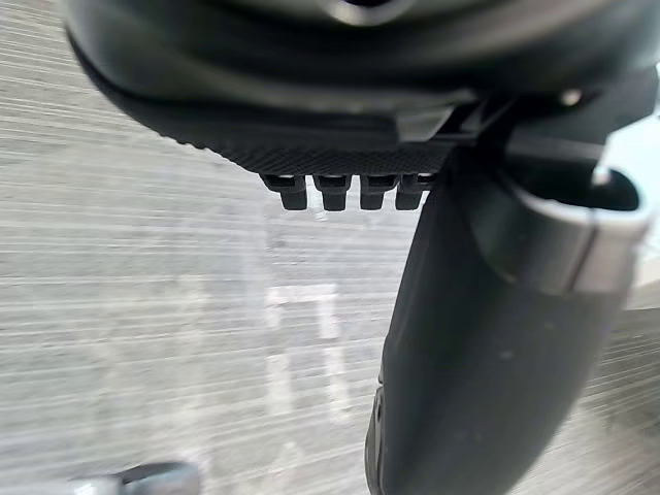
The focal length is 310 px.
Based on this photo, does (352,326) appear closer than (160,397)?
No

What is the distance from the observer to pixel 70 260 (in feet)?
1.84

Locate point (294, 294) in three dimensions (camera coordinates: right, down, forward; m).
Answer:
(-0.119, 0.077, 0.713)

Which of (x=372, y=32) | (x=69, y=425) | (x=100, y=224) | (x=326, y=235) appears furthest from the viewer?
(x=326, y=235)

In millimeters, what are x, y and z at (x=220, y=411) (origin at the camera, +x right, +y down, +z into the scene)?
(-227, 273, 553)

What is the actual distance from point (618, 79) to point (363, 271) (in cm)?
78.5

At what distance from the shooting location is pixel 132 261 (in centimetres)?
60.2

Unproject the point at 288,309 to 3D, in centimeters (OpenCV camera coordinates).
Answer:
(-12.9, 11.0, 69.1)

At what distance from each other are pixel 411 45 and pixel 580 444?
120.0 cm

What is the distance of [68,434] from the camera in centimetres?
46.0

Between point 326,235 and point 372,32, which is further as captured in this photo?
point 326,235

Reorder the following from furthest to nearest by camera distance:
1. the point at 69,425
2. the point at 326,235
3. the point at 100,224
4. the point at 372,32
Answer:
1. the point at 326,235
2. the point at 100,224
3. the point at 69,425
4. the point at 372,32

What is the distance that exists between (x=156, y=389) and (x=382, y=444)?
0.59 meters

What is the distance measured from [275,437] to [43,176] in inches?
27.15

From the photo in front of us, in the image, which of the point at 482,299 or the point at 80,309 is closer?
the point at 482,299

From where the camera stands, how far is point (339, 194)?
0.463ft

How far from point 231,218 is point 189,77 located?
73.6cm

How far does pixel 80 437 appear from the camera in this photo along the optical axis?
465mm

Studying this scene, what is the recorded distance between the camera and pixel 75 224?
590 mm

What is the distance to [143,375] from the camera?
0.53 metres

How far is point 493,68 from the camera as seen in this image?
40 millimetres

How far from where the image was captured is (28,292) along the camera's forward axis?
0.52 meters
